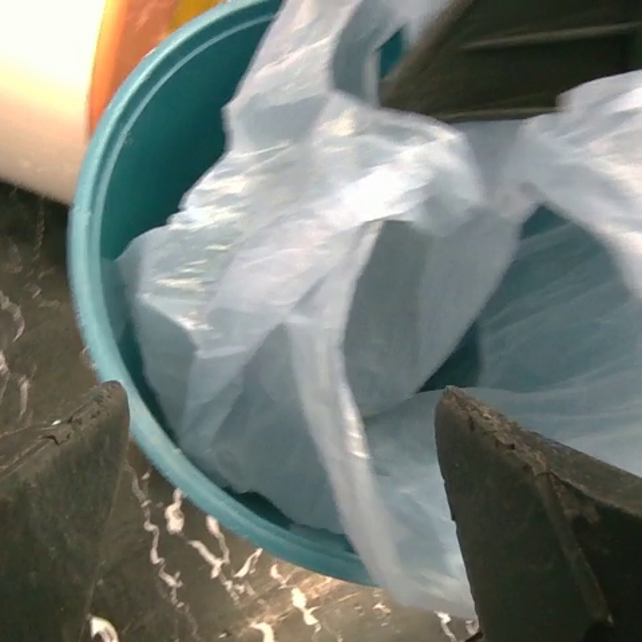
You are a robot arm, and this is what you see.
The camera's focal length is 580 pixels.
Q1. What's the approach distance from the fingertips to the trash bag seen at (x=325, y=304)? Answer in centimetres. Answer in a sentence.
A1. The approach-axis offset between the TCP and the trash bag seen at (x=325, y=304) is 2.1 cm.

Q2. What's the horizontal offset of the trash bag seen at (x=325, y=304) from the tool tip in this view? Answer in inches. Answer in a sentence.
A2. Measured sideways from the fingers, the position of the trash bag seen at (x=325, y=304) is 0.5 in to the right.

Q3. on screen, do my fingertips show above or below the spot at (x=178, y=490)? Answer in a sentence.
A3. In the shot, the fingertips are above the spot at (x=178, y=490).

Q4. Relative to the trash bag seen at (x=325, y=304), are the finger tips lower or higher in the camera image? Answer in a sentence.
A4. In the camera image, the finger tips appear lower than the trash bag seen at (x=325, y=304).

